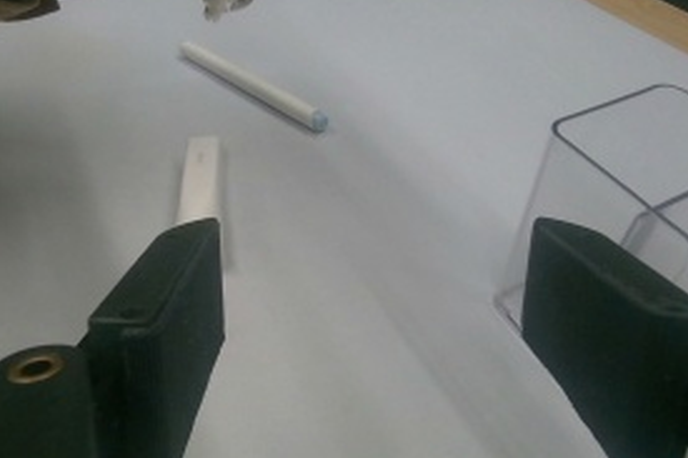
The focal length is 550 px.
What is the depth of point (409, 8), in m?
0.468
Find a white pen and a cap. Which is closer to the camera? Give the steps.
White pen: at (251, 83), depth ≈ 37.1 cm
Cap: at (201, 178), depth ≈ 29.2 cm
Comparison: 29.2 < 37.1
Closer: cap
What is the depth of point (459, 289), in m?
0.264
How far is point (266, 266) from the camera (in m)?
0.275
